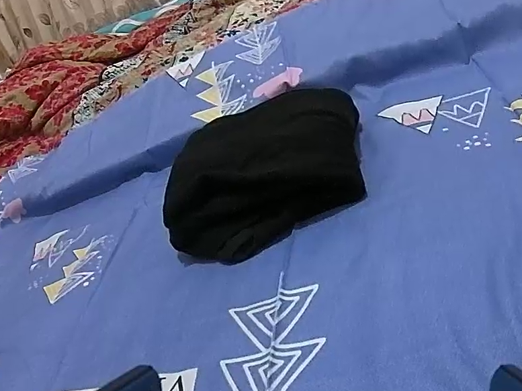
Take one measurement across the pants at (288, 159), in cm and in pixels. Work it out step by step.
Real span ≈ 23.6 cm
Endpoints: (164, 225), (359, 122)
Span in pixels = sqrt((359 - 164)^2 + (225 - 122)^2) = 221 px
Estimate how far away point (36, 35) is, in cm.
139.2
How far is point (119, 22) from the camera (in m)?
1.326
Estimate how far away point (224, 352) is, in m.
0.391
